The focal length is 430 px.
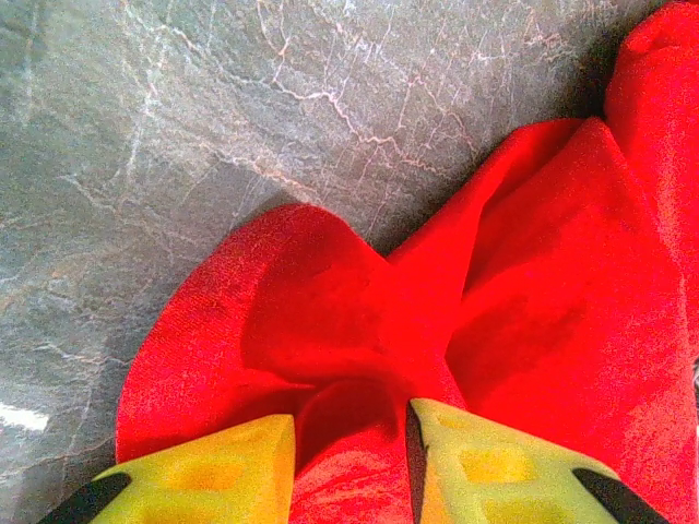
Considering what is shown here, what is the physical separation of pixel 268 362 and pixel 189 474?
0.103ft

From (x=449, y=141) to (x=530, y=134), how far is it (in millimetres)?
40

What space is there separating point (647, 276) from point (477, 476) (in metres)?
0.093

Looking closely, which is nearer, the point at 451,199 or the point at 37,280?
the point at 37,280

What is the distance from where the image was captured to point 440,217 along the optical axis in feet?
0.450

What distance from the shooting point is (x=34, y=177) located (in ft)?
0.252

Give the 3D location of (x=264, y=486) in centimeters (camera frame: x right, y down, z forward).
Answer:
(-1.2, 3.3, 6.3)

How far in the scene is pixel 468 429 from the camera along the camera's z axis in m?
0.073

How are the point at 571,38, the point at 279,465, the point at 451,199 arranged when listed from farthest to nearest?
the point at 571,38
the point at 451,199
the point at 279,465

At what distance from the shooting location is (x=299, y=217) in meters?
0.104

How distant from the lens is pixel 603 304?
12.4 centimetres

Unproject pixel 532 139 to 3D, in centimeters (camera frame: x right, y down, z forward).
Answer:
(7.2, -4.7, 16.3)

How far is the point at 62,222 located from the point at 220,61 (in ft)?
0.147

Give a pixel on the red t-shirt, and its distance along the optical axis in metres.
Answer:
(524, 306), 0.131 metres

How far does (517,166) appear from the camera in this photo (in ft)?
0.508

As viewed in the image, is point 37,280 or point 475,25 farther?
point 475,25

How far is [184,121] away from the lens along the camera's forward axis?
3.51 inches

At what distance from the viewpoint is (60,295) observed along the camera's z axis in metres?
0.088
